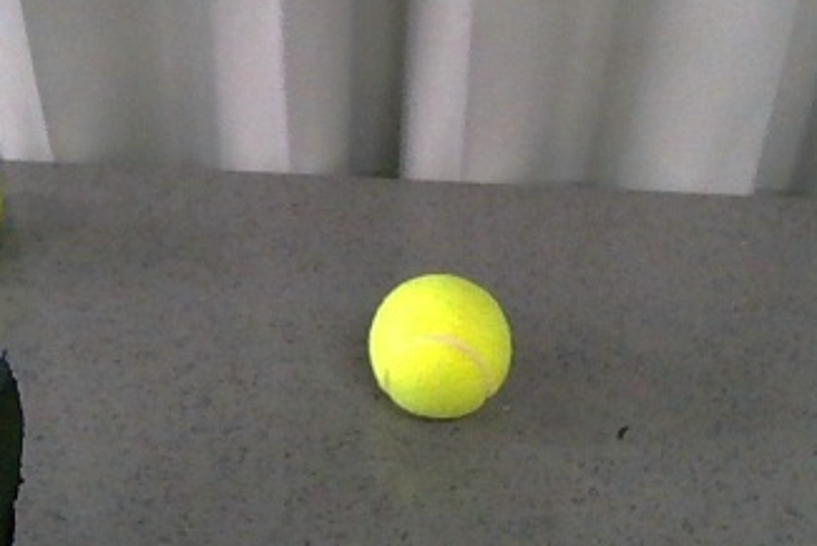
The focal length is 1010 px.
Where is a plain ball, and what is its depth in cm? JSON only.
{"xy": [441, 343], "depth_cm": 45.4}
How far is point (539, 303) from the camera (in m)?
0.570
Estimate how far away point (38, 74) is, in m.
0.645
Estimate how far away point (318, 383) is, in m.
0.505
